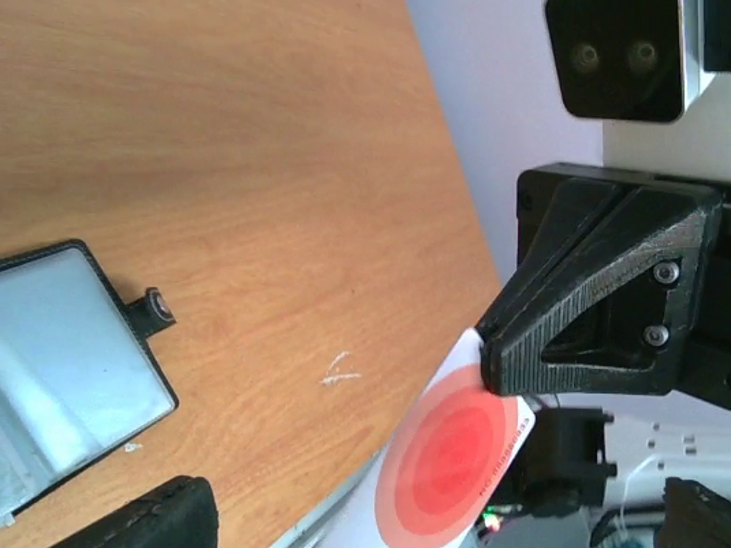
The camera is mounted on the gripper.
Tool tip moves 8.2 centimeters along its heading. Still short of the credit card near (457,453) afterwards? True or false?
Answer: False.
